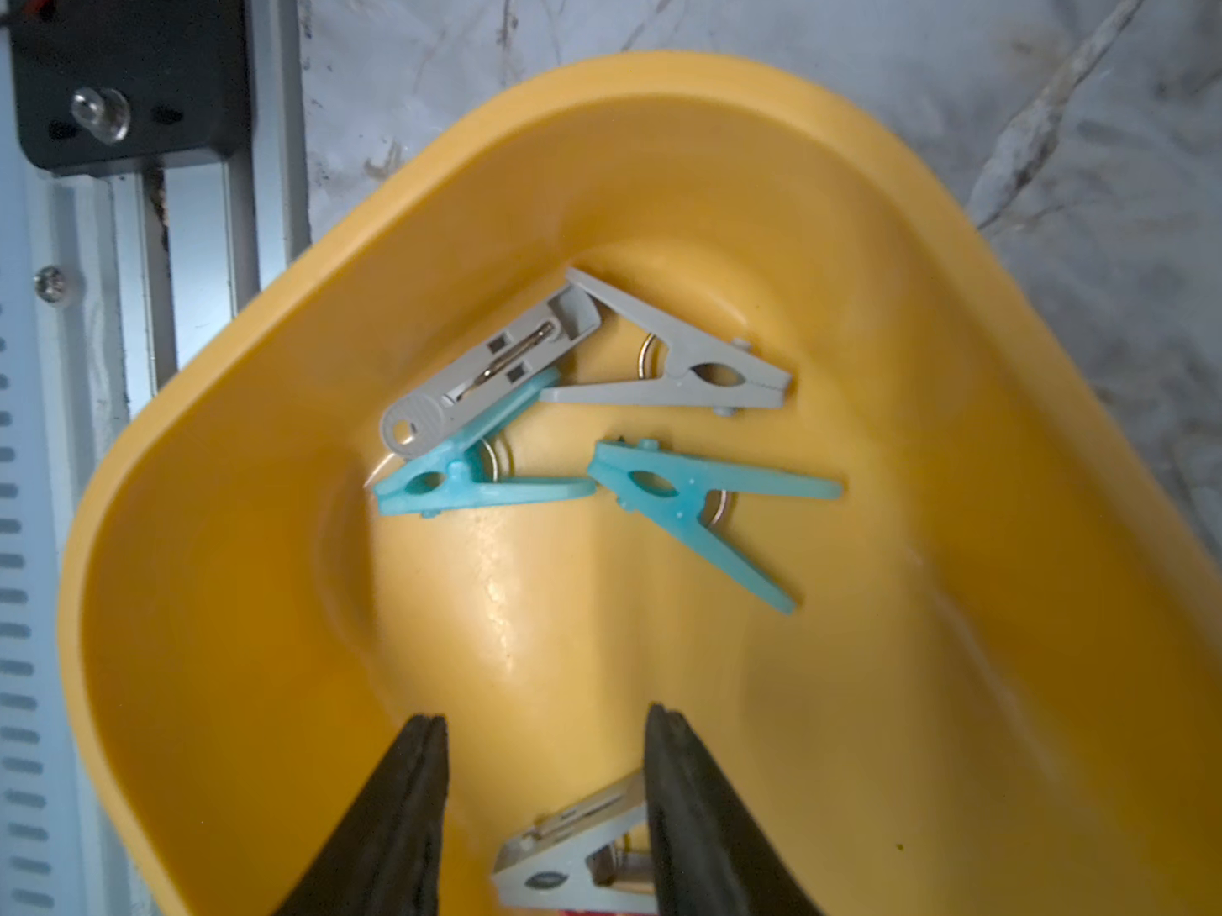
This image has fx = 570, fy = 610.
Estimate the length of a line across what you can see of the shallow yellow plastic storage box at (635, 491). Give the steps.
Physical span ≈ 15.6 cm
Opposite edges: (88, 491), (1160, 491)
Apparent span = 1160 - 88 = 1072 px
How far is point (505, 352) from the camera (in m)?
0.128
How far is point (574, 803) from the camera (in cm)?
15.2
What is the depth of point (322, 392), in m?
0.120
